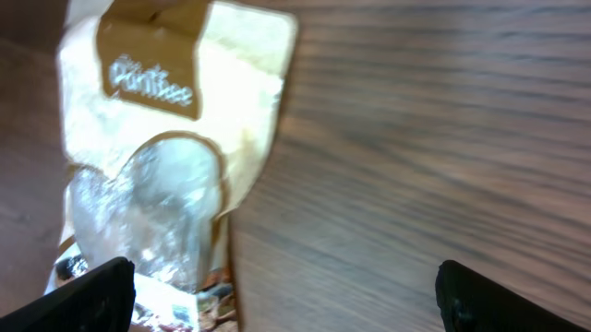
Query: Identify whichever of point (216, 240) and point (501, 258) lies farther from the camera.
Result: Point (216, 240)
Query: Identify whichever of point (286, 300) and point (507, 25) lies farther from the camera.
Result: Point (286, 300)
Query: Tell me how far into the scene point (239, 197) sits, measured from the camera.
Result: Approximately 6.9 inches
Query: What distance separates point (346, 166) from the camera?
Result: Approximately 6.2 inches
